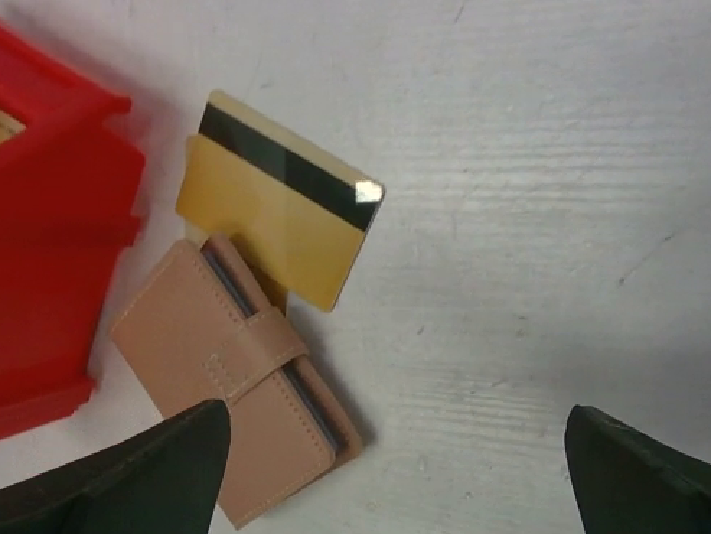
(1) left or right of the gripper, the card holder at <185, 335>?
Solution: Left
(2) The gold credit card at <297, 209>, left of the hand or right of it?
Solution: Left
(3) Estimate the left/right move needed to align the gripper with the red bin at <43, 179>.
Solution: Left 12.8 centimeters
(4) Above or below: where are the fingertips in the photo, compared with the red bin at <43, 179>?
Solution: Below
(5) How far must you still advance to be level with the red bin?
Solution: 9.4 centimeters
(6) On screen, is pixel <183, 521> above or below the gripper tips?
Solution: Below
